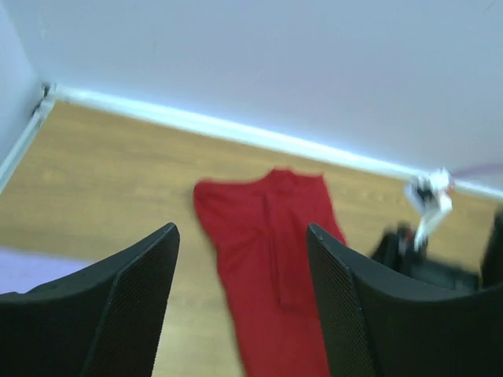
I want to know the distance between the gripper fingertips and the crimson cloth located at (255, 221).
356 mm
